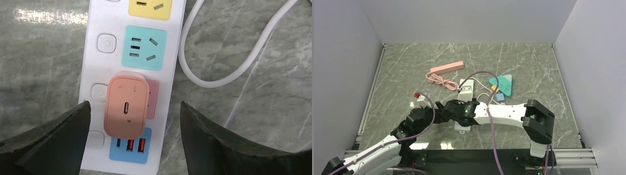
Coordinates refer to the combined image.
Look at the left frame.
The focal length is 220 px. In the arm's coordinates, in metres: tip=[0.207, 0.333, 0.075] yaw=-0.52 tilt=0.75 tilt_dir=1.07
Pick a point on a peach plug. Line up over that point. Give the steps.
Peach plug: at (125, 103)
Where the gripper would land: (133, 108)
Offset right in the image ≈ -0.005 m
Offset up in the image ≈ 0.005 m
Image right, in the arm's axes = (cos(yaw), sin(yaw)) = (cos(-0.52), sin(-0.52)) = (0.868, -0.497)
Image up, in the arm's axes = (-sin(yaw), cos(yaw)) = (0.497, 0.868)
Move = offset right × image right + offset up × image up = -0.005 × (0.868, -0.497) + 0.005 × (0.497, 0.868) = (-0.002, 0.007) m
Goal = tip + move = (0.207, 0.333) + (-0.002, 0.007) = (0.205, 0.340) m
Distance to move = √((-0.002)² + 0.007²) = 0.007 m
Lined up to begin with (within 0.02 m)? 0.007 < 0.02, so yes
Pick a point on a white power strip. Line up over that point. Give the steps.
White power strip: at (178, 34)
Where the gripper would land: (133, 108)
Offset right in the image ≈ 0.034 m
Offset up in the image ≈ 0.053 m
Image right, in the arm's axes = (cos(yaw), sin(yaw)) = (cos(-0.52), sin(-0.52)) = (0.868, -0.497)
Image up, in the arm's axes = (-sin(yaw), cos(yaw)) = (0.497, 0.868)
Move = offset right × image right + offset up × image up = 0.034 × (0.868, -0.497) + 0.053 × (0.497, 0.868) = (0.056, 0.029) m
Goal = tip + move = (0.207, 0.333) + (0.056, 0.029) = (0.263, 0.362) m
Distance to move = √(0.056² + 0.029²) = 0.063 m
Lined up to begin with (within 0.02 m)? 0.063 ≥ 0.02, so no
